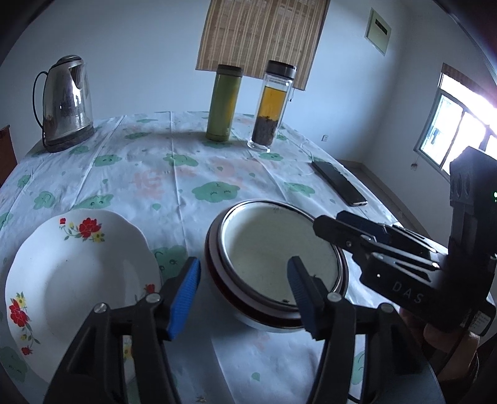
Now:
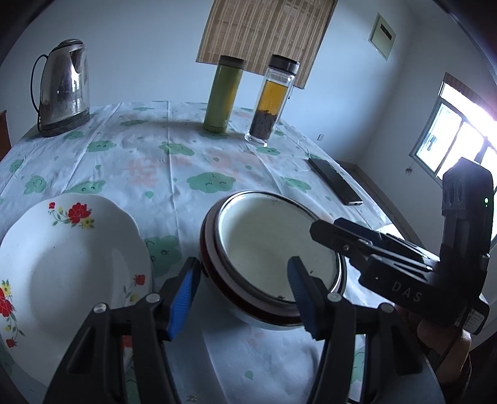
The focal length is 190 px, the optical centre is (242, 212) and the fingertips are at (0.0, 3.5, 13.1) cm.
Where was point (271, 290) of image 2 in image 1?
[274, 295]
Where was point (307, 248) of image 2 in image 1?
[309, 253]
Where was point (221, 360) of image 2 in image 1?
[229, 363]
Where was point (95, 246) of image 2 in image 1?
[107, 258]
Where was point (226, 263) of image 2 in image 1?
[230, 270]
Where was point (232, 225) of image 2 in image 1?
[235, 234]
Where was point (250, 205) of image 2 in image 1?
[252, 214]
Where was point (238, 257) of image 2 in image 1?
[243, 265]
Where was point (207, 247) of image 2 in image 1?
[212, 255]
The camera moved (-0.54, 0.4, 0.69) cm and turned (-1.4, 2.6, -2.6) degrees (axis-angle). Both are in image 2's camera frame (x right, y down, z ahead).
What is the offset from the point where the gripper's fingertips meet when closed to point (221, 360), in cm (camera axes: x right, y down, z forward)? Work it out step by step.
In image 1: (229, 363)
Lens distortion: too large to triangulate
Estimated depth ≈ 11.7 cm
Right of the camera ≈ -1.7 cm
Down from the camera ≈ 11.8 cm
Offset = (right, down, depth) - fingertips = (-1.7, 11.8, 11.7) - (0.0, 3.5, 13.1) = (-1.7, 8.3, -1.4) cm
Between the fingers? no
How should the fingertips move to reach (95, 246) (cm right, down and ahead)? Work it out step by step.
In image 1: (107, 258)
Lens distortion: too large to triangulate
Estimated depth ≈ 13.1 cm
Right of the camera ≈ -13.2 cm
Down from the camera ≈ 3.0 cm
Offset = (right, down, depth) - fingertips = (-13.2, 3.0, 13.1) - (0.0, 3.5, 13.1) = (-13.2, -0.5, 0.0) cm
Between the fingers? no
